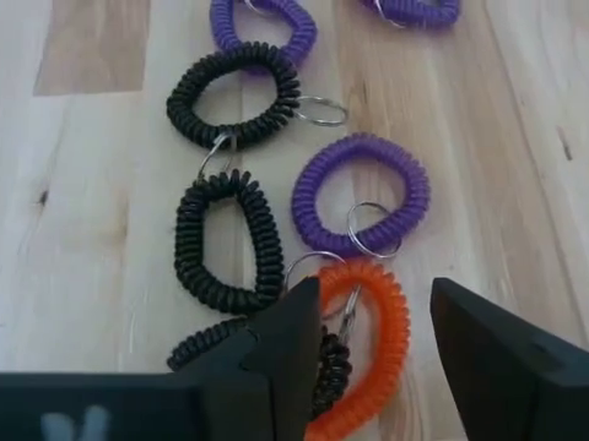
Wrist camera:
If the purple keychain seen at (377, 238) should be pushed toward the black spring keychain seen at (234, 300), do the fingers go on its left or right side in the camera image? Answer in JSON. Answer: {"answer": "right"}
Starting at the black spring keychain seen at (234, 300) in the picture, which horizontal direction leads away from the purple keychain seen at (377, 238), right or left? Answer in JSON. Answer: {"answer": "left"}
